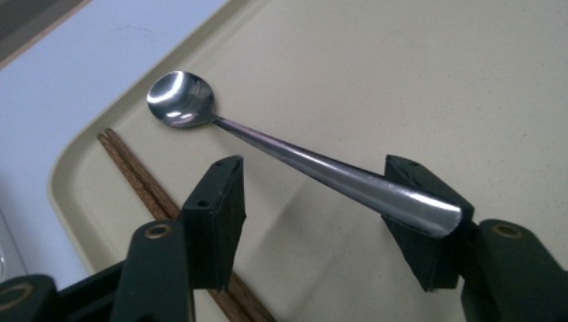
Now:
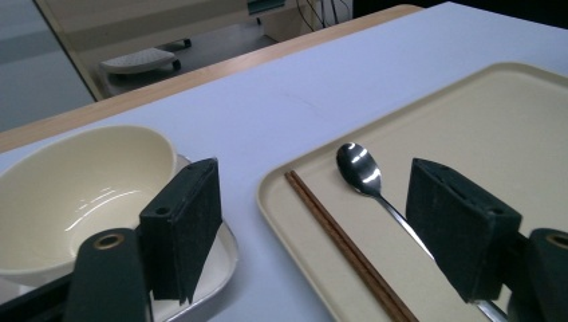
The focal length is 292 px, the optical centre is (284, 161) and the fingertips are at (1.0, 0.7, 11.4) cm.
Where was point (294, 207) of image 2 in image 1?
[110, 178]
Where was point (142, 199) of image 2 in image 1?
out of view
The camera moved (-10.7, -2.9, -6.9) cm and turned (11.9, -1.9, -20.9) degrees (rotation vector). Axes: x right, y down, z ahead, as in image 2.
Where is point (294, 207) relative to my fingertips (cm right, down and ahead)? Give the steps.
In image 1: (110, 178)
Lens distortion: small
Corrected for the turn = (110, 178) rotated by (-11.9, 1.9, 20.9) degrees = (115, 176)
Shift in x = 115 - 294 = -179 px
Pixels from centre = 115 - 284 = -169 px
Depth = (focal length × move right - pixels from centre × move ahead) / shift = (292 × (-10.7) - (-169) × (-6.9)) / (-179) = (-3124.4 - 1166.1) / (-179) = -4290.5 / (-179) = 24.0 cm
Right of the camera = (x - centre x) × depth / focal length = (294 - 284) × 24.0 / 292 = 0.8 cm
Down from the camera = (y - centre y) × depth / focal length = (207 - 161) × 24.0 / 292 = 3.8 cm
From the fingertips = (right, down, depth) - fingertips = (0.8, 3.8, 24.0) - (1.0, 0.7, 11.4) = (-0.2, 3.1, 12.6) cm
Would closing now pinch that exact spot? no
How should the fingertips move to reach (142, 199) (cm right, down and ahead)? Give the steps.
In image 1: out of view, so can't triangulate
Estimated depth ≈ 23.8 cm
Right of the camera = (x - centre x) × depth / focal length = (142 - 284) × 23.8 / 292 = -11.6 cm
Down from the camera = (y - centre y) × depth / focal length = (199 - 161) × 23.8 / 292 = 3.1 cm
From the fingertips = (right, down, depth) - fingertips = (-11.6, 3.1, 23.8) - (1.0, 0.7, 11.4) = (-12.6, 2.4, 12.4) cm
Would closing now pinch that exact spot? no
